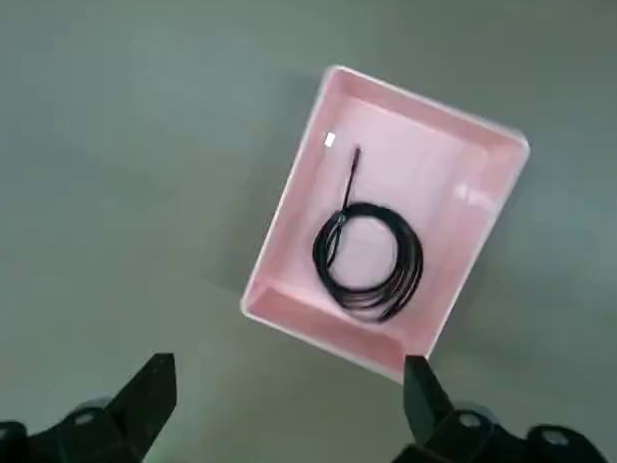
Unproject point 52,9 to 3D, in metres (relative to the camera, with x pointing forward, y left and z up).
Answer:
(0.561, 0.367, 0.318)

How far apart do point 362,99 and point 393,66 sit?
0.059 meters

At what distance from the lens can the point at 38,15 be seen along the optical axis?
565 mm

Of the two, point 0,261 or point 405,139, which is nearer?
point 405,139

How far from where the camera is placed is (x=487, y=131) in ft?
1.578

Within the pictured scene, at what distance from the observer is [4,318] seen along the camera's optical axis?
64.9cm

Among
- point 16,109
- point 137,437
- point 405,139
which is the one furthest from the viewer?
point 16,109

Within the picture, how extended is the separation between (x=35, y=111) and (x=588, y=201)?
2.645 ft

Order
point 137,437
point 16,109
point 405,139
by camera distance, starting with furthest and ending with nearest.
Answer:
point 16,109
point 405,139
point 137,437

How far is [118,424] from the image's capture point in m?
0.105

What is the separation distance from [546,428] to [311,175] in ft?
1.541

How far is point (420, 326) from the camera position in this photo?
54.8 cm

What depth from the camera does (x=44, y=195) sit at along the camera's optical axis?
0.607m

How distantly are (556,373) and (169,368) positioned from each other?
2.018 ft

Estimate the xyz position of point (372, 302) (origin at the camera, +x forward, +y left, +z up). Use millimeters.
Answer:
(573, -95, -105)

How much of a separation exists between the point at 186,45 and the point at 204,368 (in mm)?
485

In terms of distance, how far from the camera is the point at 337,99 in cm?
52.6

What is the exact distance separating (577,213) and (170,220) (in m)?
0.580

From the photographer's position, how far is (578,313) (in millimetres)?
545

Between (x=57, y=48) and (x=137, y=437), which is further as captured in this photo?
(x=57, y=48)

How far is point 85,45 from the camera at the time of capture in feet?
1.848

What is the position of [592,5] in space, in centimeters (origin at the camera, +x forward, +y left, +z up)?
(48.3, -35.5, 28.3)
